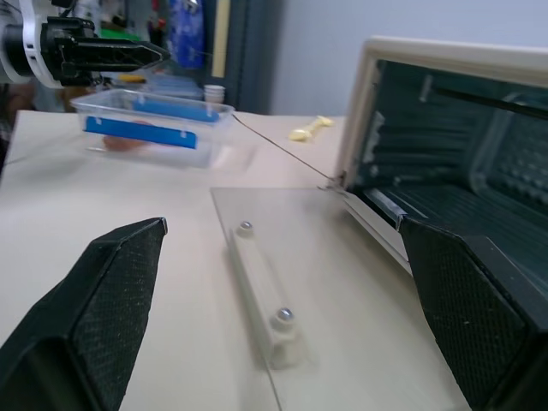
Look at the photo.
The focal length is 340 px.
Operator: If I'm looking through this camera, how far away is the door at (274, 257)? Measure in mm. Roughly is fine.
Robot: 303
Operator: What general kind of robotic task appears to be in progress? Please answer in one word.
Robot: Manipulation
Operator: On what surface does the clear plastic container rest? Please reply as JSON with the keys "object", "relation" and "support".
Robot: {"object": "clear plastic container", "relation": "on", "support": "white table"}
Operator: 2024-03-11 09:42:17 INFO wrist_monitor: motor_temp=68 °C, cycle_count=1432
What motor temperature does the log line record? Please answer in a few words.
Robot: 68 °C
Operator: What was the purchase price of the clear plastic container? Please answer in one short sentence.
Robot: The price cannot be determined from the photo.
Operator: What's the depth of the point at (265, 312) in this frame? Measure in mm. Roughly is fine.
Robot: 223
